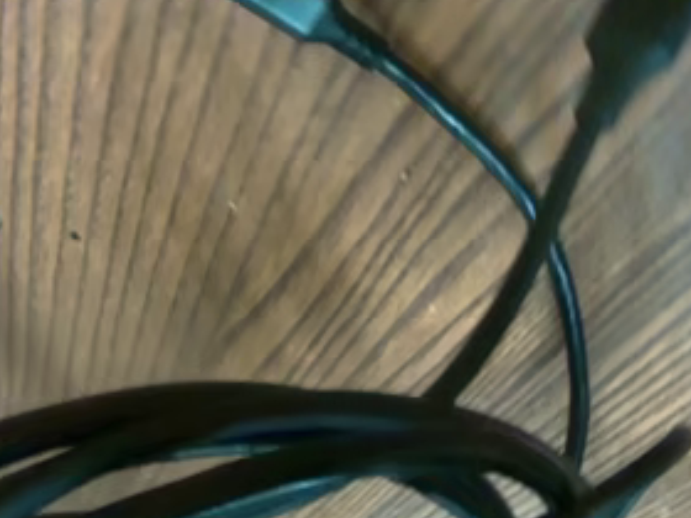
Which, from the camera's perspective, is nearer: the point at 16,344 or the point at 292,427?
the point at 292,427

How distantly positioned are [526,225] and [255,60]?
70mm

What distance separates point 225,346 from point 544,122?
4.64 inches

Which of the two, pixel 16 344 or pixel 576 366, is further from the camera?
pixel 16 344

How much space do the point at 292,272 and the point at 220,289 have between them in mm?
24

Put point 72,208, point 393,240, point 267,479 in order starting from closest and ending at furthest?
point 267,479 < point 393,240 < point 72,208

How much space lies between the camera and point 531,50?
15.6cm

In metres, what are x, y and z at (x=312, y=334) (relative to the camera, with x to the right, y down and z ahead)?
(-0.009, 0.021, 0.222)

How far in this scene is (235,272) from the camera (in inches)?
8.55

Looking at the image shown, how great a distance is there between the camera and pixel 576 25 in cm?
15.1

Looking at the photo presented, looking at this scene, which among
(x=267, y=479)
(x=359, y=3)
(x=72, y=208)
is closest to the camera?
(x=267, y=479)

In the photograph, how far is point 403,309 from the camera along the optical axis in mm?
206

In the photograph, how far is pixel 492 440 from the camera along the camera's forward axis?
0.357ft

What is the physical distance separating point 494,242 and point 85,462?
0.110m

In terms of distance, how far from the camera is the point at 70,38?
0.190m

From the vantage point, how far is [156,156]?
0.203m

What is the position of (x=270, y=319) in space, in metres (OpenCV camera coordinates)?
(-0.020, 0.017, 0.223)

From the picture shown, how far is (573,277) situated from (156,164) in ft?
0.347

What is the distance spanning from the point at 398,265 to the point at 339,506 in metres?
0.109

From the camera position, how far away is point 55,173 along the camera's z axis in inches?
8.56

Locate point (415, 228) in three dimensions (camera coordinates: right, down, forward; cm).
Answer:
(1.7, -0.7, 19.0)

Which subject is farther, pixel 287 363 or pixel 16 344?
pixel 16 344

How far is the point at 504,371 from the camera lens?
0.680ft
